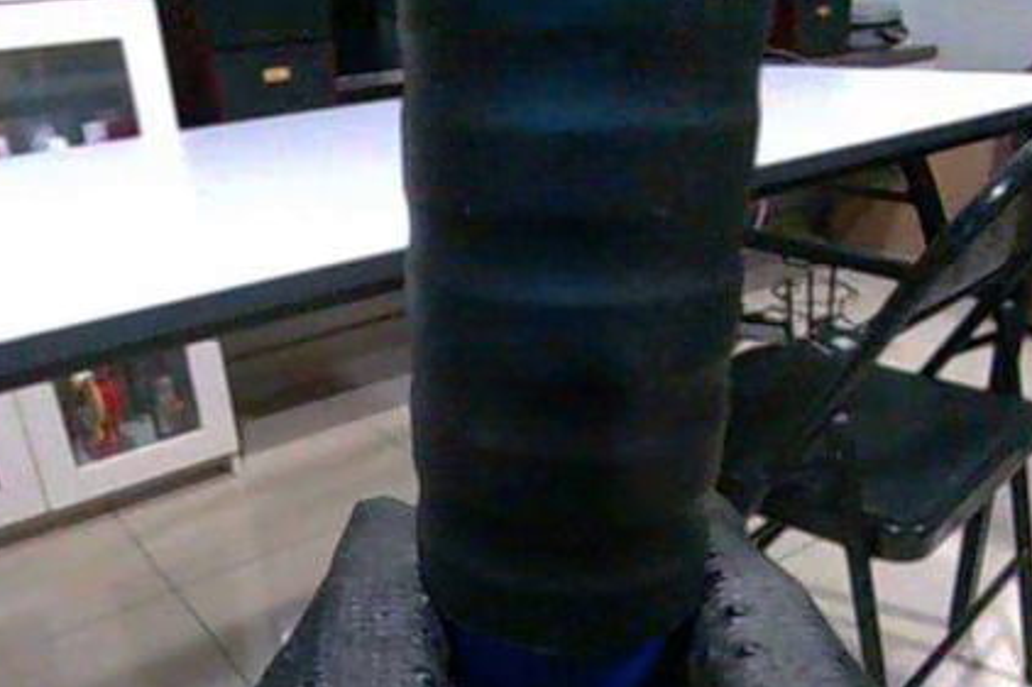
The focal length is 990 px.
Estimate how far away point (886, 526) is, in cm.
85.0
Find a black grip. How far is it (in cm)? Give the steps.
Pixel: (580, 531)
Endpoints: (409, 262), (737, 262)
Apparent size = 737 - 409 = 328 px
True size ≈ 2.2 cm
Depth = focal length · true size / apparent size = 990 · 2.2 / 328 = 6.6 cm
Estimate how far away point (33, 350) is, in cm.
48.6
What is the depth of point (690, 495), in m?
0.068
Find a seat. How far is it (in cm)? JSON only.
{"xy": [820, 470], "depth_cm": 88.7}
